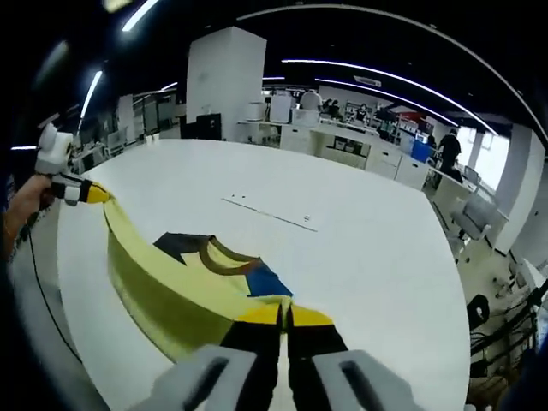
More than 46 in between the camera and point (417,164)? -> Yes
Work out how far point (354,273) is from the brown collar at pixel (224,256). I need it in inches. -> 10.2 in
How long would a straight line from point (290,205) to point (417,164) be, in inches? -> 81.0 in
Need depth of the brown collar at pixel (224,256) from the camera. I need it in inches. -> 13.3 in
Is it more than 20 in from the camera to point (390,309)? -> No
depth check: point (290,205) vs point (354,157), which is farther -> Point (354,157)
